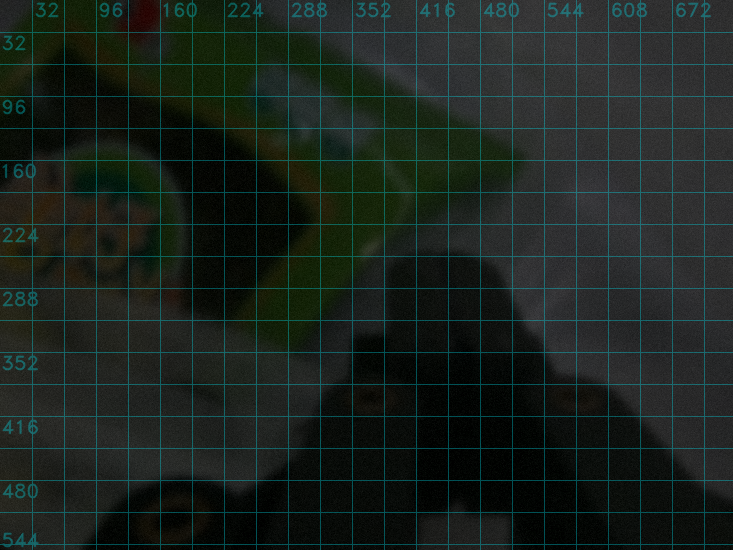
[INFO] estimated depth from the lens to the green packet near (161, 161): 131 millimetres
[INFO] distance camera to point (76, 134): 139 millimetres
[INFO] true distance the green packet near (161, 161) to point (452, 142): 62 millimetres
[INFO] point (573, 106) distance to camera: 130 millimetres
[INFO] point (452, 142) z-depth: 125 millimetres
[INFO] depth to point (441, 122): 130 millimetres
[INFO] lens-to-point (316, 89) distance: 124 millimetres
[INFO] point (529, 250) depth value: 118 millimetres
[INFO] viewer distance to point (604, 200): 122 millimetres
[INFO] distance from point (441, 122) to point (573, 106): 30 millimetres
